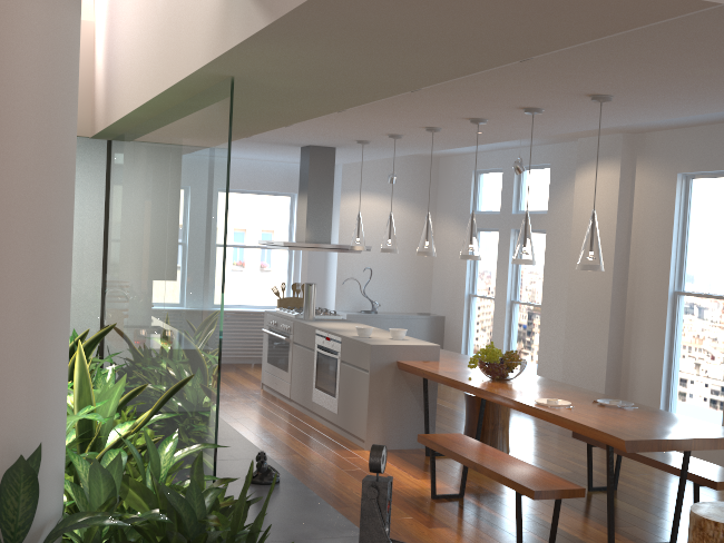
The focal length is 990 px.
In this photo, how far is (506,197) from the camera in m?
11.0

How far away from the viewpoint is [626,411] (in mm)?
5908

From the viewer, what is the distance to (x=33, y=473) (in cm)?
279

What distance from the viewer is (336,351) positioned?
8.31 meters

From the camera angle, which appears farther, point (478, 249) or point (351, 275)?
point (351, 275)

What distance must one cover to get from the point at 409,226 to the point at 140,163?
22.4 feet

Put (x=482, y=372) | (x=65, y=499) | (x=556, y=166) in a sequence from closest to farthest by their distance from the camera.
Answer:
(x=65, y=499) < (x=482, y=372) < (x=556, y=166)

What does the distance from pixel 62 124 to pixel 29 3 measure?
14.0 inches

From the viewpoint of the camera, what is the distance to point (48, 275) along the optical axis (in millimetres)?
2973

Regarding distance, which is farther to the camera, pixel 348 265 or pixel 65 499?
pixel 348 265

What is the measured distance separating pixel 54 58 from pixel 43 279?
663 mm

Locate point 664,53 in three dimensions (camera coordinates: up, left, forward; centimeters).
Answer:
(95, -132, 436)

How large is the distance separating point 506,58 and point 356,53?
0.49 m

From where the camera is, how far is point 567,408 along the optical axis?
5870 millimetres

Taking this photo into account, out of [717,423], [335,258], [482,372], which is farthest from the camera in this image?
[335,258]

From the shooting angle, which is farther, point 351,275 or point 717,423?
point 351,275

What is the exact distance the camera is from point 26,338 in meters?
2.94

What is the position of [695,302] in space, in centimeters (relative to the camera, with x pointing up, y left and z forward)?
(-25, -275, 821)

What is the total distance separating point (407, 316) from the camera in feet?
39.5

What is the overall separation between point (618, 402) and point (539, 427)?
9.91ft

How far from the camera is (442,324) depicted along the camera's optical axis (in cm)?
1222

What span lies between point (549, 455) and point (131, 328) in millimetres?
3612

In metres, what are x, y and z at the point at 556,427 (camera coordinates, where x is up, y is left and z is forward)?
(-1.44, -1.79, 9.09)
